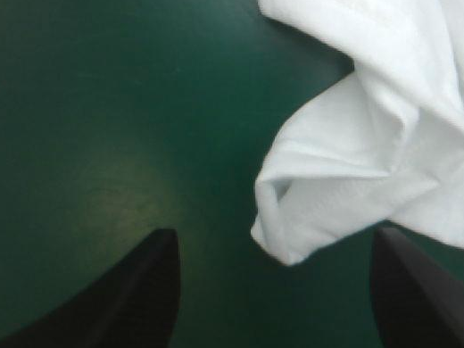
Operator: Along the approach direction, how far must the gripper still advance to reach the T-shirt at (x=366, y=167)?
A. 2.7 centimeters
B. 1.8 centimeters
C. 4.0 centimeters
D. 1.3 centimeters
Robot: C
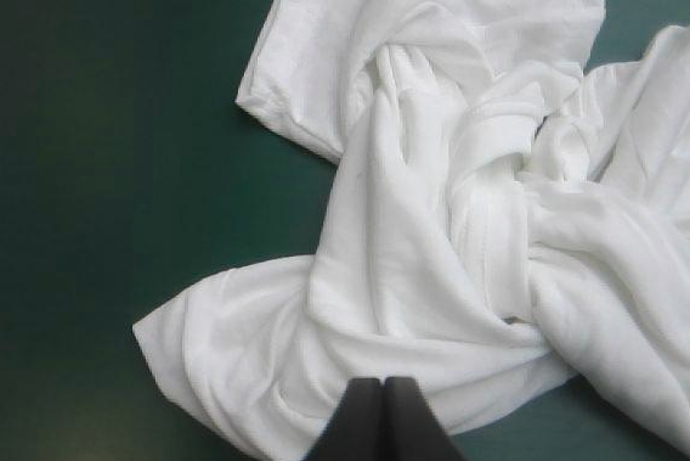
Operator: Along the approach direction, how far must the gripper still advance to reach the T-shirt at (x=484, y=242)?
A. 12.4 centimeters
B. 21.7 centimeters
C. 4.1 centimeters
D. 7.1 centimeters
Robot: A
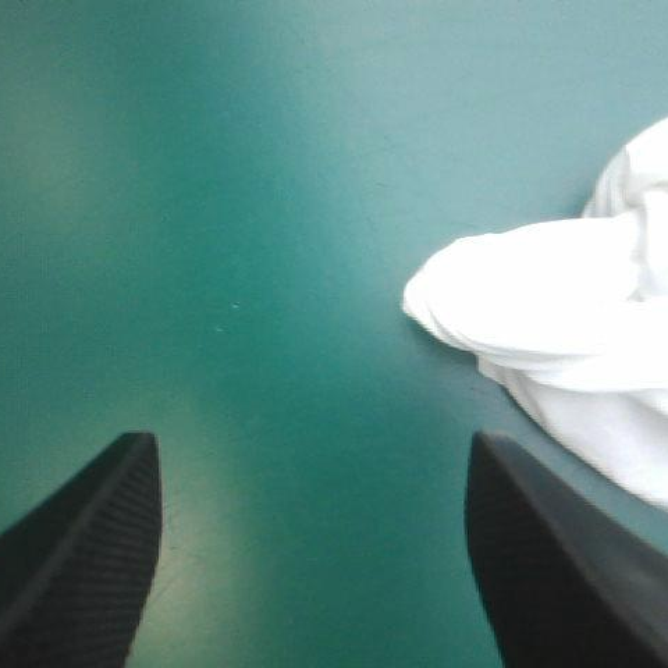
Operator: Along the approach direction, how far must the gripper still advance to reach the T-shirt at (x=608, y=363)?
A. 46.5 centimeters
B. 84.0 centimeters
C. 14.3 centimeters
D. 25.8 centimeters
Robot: C
